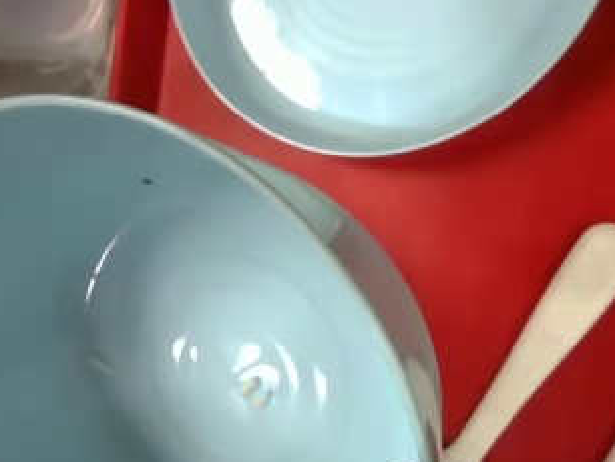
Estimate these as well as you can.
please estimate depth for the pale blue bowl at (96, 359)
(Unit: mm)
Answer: 160
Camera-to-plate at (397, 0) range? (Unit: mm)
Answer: 260
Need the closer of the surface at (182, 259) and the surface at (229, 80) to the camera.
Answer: surface at (182, 259)
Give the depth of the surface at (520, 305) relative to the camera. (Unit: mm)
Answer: 233
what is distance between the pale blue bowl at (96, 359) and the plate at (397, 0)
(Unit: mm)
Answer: 179
